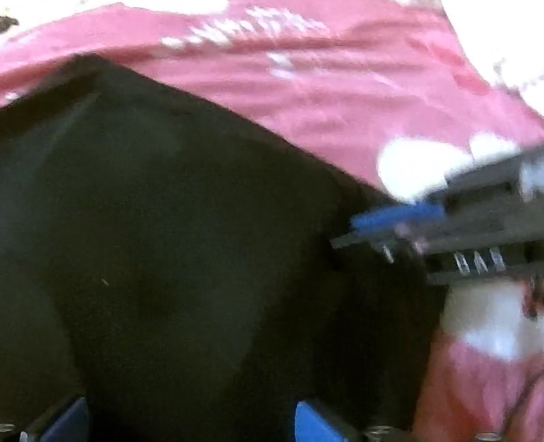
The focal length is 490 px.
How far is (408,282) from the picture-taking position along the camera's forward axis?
243mm

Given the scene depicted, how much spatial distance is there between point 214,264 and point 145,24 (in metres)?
0.273

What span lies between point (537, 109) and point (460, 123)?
15.1 centimetres

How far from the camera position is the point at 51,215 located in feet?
0.674

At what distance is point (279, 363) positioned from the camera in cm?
18.7

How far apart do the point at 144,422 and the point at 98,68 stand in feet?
0.757

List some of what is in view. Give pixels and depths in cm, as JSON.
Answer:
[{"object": "black garment", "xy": [125, 254], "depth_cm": 20.2}]

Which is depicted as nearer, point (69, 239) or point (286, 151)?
point (69, 239)

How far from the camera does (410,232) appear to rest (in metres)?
0.209

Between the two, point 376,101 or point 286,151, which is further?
point 376,101

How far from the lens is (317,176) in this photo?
0.891 ft

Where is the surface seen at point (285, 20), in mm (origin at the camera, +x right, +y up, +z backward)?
(19, 197, -455)

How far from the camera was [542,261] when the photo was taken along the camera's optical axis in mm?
156

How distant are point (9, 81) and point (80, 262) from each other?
0.175 meters

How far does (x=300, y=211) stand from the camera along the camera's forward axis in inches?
9.78

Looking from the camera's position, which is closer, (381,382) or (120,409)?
(120,409)

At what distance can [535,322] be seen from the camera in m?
0.268

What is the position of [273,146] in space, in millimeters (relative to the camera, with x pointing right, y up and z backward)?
(1, 43, -280)
